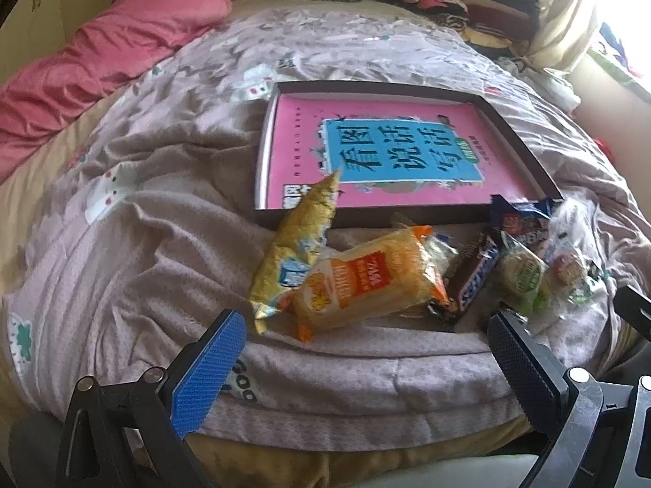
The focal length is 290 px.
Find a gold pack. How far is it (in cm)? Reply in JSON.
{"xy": [299, 236], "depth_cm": 17.1}
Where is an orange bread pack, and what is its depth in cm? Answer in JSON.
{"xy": [370, 279], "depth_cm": 17.1}
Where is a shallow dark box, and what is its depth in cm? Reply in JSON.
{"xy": [516, 138], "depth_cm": 33.1}
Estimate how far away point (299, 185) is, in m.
0.26
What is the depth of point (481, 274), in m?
0.20
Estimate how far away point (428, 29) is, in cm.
85.8
